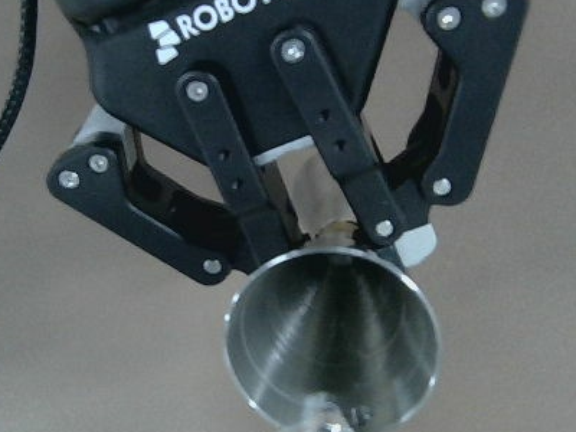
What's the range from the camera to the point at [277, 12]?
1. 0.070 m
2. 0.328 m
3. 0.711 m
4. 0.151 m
4
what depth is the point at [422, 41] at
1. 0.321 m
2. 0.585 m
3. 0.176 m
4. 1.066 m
1
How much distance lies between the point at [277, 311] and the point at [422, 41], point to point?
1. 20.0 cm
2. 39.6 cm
1
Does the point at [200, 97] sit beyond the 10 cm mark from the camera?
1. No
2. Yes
2
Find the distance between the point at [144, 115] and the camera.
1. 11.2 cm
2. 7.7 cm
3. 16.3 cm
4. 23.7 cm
3
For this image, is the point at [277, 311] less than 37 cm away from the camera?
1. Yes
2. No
1
